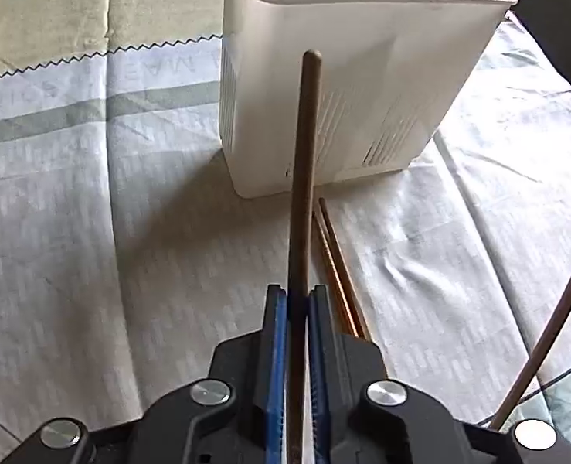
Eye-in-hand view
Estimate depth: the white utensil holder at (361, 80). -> 22.6 centimetres
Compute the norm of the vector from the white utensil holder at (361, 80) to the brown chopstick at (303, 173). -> 12.7 centimetres
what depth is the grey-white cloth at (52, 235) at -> 27.5 centimetres
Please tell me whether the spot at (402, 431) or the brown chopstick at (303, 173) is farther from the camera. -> the brown chopstick at (303, 173)
